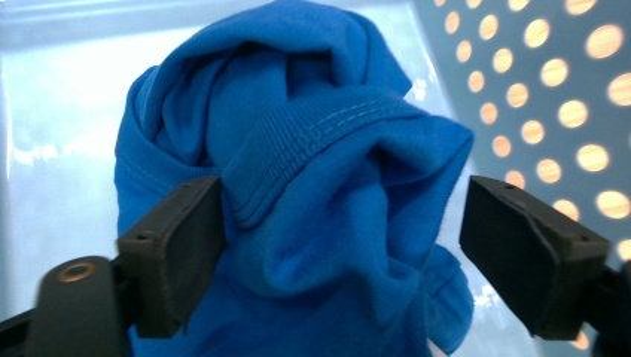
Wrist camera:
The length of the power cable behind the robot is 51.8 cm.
Which of these two is further from the camera: the blue cloth located at (298, 185), pixel (140, 55)?
Pixel (140, 55).
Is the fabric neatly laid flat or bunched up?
It is bunched up in a crumpled heap.
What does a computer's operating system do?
It manages the computer's hardware and lets other programs run on it.
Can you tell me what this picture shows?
A gripper with two dark fingers is positioned over a crumpled piece of blue fabric on a pale, shiny surface, with a grey panel full of round holes beside it.
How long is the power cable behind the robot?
51.8 cm
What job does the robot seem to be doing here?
Picking up or handling fabric
